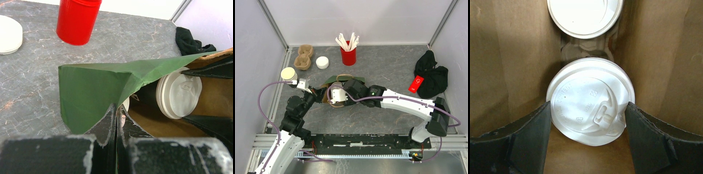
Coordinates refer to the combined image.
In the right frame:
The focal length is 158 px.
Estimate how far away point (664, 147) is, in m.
0.067
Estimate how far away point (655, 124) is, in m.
0.090
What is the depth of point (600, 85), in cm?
14.0
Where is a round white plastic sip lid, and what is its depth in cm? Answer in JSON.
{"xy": [591, 99], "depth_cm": 14.5}
